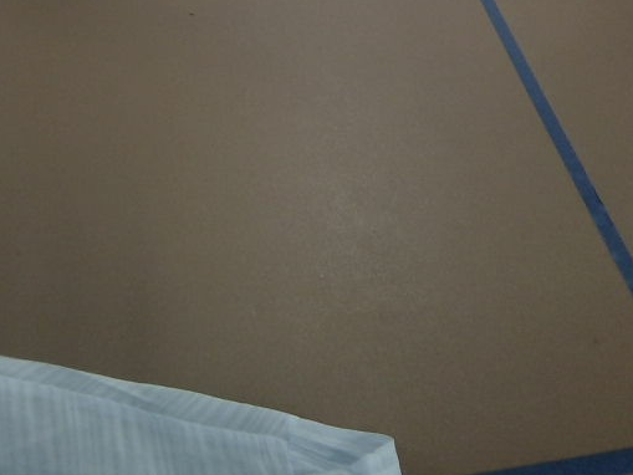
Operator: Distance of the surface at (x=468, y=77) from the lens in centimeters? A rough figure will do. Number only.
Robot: 37
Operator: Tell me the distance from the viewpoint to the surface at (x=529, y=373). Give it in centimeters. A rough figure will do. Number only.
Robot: 27
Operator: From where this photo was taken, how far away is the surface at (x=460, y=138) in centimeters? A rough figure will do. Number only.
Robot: 34
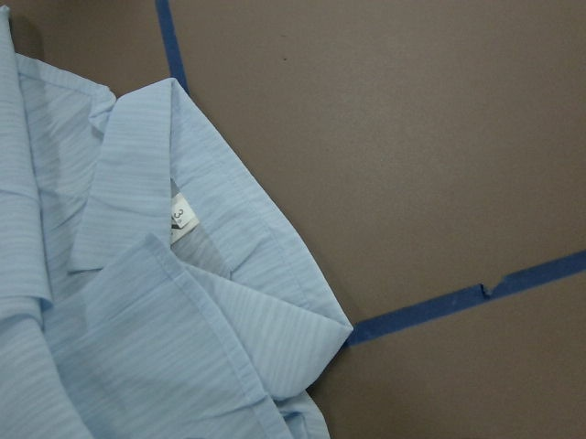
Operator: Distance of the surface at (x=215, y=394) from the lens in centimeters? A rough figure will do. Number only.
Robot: 20
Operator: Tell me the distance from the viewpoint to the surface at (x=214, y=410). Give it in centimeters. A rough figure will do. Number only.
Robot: 20
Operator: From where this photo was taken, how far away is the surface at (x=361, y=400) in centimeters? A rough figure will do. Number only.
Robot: 20
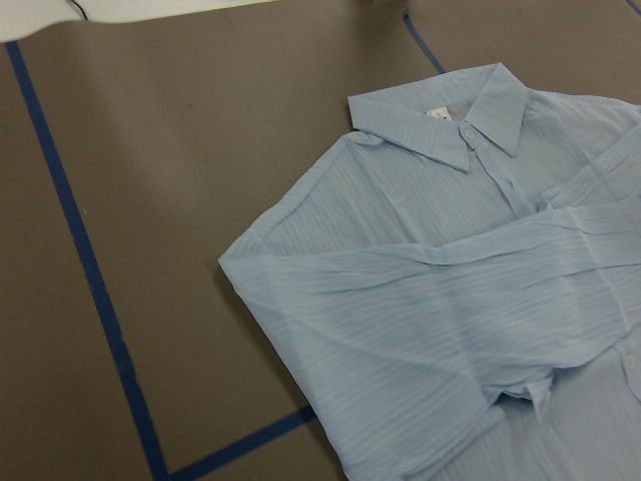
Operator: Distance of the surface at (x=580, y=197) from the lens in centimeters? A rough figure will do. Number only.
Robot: 47
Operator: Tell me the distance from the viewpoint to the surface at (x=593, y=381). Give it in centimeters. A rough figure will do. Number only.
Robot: 38
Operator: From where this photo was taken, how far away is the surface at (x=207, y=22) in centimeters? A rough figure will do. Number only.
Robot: 47
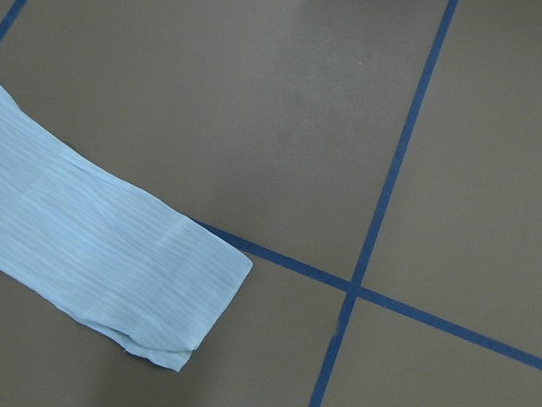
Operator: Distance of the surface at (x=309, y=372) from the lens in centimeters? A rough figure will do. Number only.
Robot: 39
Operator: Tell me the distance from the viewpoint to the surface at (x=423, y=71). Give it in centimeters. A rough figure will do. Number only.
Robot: 45
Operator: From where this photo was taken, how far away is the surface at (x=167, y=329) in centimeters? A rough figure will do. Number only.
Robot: 38
